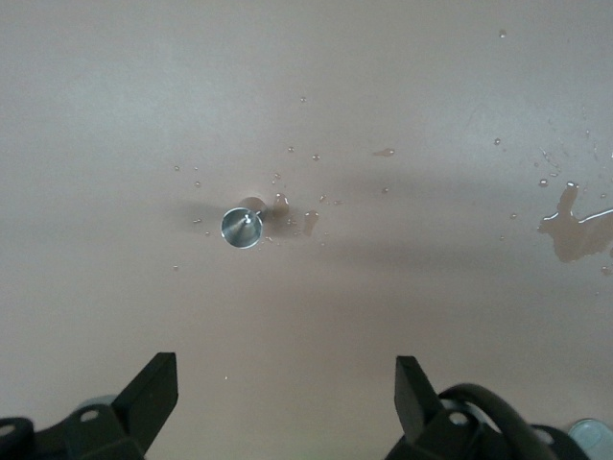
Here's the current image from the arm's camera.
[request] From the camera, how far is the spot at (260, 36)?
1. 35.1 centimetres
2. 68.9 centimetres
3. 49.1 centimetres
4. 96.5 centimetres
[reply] 3. 49.1 centimetres
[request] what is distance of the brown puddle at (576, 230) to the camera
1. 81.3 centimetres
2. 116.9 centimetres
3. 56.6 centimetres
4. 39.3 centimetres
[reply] 3. 56.6 centimetres
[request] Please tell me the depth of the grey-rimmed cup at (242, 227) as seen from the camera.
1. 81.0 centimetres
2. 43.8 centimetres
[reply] 2. 43.8 centimetres
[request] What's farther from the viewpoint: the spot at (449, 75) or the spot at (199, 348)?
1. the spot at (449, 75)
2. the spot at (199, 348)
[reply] 2. the spot at (199, 348)
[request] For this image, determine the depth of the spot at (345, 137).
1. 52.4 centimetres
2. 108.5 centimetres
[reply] 1. 52.4 centimetres
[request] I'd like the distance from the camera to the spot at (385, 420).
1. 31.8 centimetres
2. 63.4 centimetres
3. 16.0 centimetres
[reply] 2. 63.4 centimetres
